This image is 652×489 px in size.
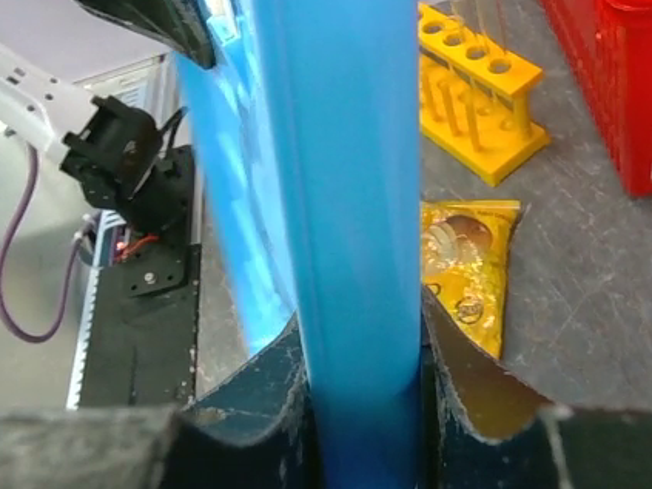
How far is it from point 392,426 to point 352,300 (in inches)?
1.05

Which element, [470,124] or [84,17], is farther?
[84,17]

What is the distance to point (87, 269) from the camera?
2.256ft

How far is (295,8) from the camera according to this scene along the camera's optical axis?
0.218 ft

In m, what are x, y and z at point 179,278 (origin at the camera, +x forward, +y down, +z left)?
(0.626, 0.034, 0.146)

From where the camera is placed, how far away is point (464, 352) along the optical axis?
0.323ft

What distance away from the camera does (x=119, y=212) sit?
63.6 cm

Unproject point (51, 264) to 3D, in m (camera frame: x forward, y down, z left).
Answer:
(0.712, 0.022, 0.308)

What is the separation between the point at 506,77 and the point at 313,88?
0.491 m

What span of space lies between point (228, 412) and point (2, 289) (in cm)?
72.9

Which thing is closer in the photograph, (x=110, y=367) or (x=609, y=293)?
(x=609, y=293)

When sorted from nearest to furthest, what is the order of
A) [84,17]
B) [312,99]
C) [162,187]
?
[312,99] → [162,187] → [84,17]

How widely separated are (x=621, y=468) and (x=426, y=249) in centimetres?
50.5

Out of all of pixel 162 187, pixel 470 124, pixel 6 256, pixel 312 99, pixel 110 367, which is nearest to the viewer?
pixel 312 99

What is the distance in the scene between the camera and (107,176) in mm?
575

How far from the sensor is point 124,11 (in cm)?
27.5

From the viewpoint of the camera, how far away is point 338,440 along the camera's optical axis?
0.096m

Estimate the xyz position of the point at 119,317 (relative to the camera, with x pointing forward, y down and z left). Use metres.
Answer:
(0.629, 0.072, 0.206)

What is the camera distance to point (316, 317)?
0.288 feet

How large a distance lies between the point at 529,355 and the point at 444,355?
0.406m

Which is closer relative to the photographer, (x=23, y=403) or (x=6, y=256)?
(x=23, y=403)

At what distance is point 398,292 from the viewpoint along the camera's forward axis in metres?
0.087

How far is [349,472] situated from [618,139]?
45.4 centimetres
